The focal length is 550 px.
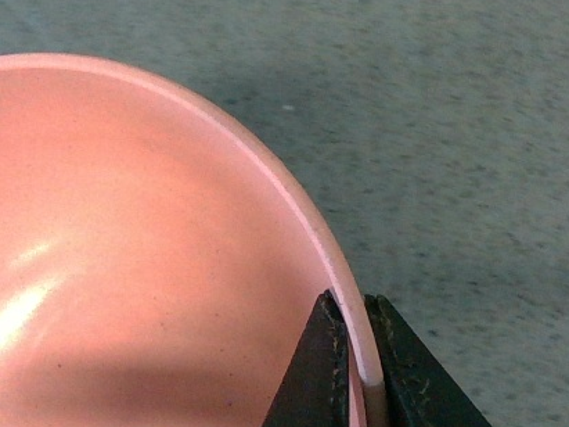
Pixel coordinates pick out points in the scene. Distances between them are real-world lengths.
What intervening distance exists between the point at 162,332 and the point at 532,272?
145 mm

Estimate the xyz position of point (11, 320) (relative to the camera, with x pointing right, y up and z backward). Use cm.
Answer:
(-7.2, -2.8, -14.6)

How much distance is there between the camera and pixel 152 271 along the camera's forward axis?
14.0 centimetres

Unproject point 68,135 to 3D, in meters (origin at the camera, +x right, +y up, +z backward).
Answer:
(-0.048, 0.018, -0.122)

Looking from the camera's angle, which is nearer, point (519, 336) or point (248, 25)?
point (519, 336)

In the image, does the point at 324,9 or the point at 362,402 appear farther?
the point at 324,9

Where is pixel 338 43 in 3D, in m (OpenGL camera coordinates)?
(0.027, 0.084, -0.267)

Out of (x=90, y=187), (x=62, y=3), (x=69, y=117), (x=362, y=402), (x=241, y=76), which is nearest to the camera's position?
(x=362, y=402)

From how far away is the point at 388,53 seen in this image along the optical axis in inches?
10.19

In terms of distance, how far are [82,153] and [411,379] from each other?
0.090m

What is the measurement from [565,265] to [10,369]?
7.50 inches

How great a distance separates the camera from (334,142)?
250mm

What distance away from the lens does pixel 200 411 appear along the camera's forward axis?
135mm

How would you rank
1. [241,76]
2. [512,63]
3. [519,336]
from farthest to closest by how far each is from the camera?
[241,76] > [512,63] > [519,336]

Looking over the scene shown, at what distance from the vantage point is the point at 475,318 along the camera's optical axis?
8.30 inches

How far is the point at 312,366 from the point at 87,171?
0.081 metres

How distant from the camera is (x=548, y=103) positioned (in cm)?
23.2

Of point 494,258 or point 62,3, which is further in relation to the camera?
point 62,3

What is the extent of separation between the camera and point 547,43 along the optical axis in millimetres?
242

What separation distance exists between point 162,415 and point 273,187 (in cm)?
7.7

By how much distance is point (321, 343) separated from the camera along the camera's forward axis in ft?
0.269

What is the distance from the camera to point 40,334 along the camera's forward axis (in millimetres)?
145

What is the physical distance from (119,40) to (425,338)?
8.77 inches
